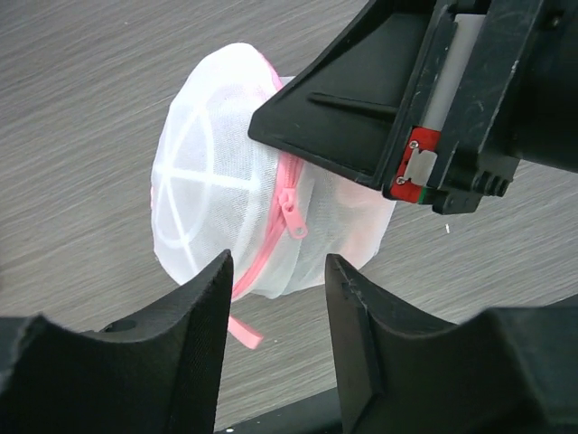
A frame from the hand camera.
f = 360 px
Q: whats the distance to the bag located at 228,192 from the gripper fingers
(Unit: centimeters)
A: 4.6 centimeters
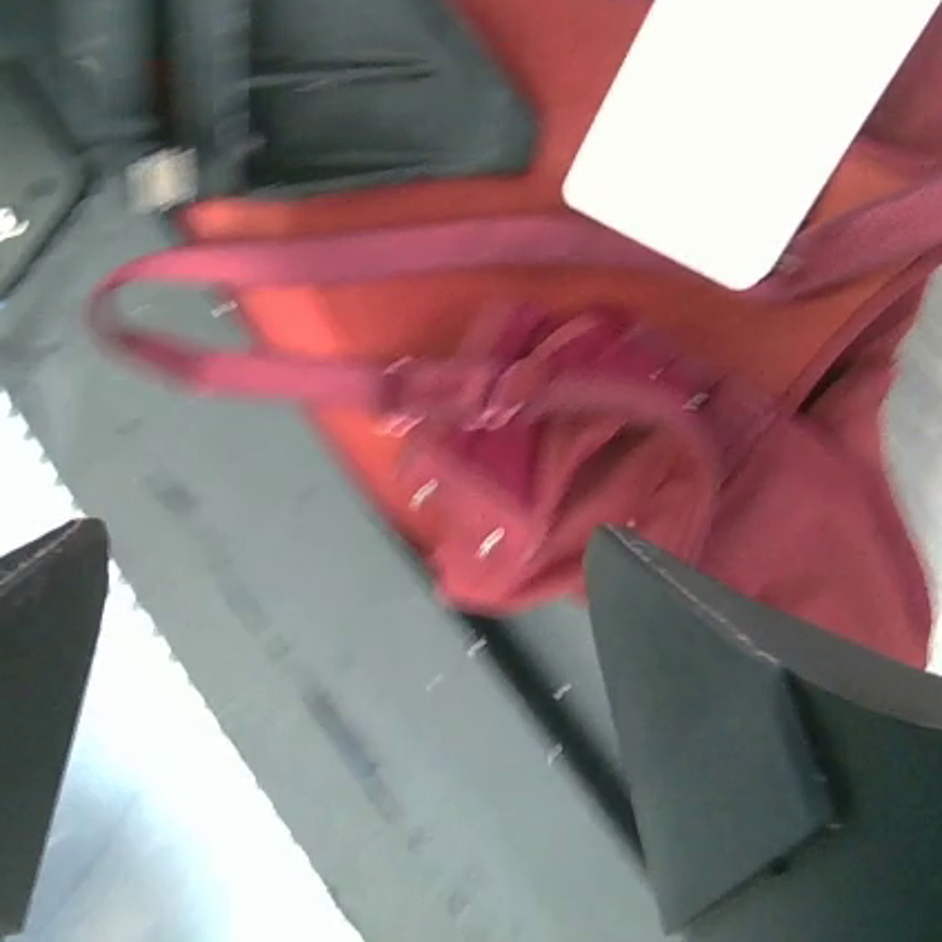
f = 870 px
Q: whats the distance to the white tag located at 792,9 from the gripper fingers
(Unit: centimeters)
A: 12.8 centimeters
